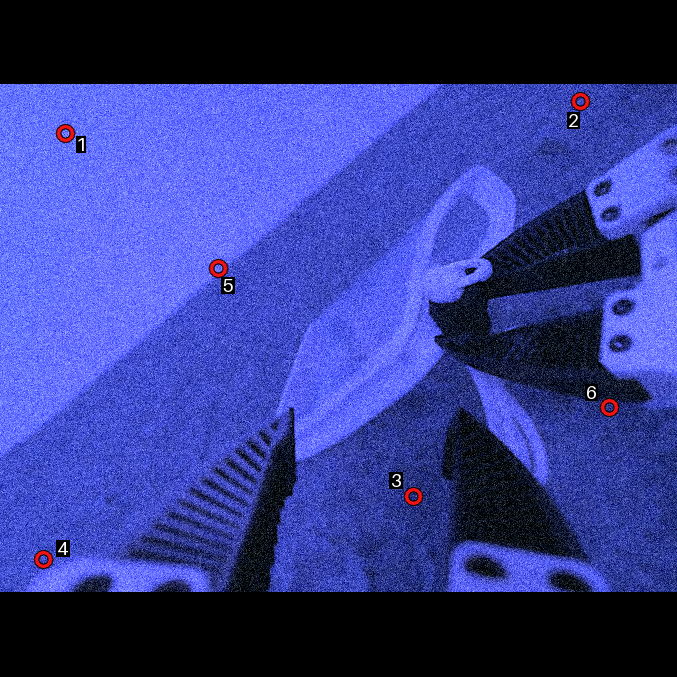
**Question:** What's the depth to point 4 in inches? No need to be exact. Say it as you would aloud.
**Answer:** Fifteen inches.

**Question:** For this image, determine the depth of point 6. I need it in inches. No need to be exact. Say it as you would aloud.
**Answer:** Eleven inches.

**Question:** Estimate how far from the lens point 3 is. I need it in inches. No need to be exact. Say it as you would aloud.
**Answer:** Eleven inches.

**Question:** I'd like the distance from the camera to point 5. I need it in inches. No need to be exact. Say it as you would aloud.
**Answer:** Twenty-two inches.

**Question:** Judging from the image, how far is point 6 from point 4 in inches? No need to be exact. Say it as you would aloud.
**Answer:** Seventeen inches.

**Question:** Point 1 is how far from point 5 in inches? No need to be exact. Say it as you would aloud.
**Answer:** Eight inches.

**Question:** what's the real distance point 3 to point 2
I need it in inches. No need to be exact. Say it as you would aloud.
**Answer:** Fifteen inches.

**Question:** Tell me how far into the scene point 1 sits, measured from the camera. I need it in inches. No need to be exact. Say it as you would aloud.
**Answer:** Sixteen inches.

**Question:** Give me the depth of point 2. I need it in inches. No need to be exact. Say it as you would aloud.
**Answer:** Seventeen inches.

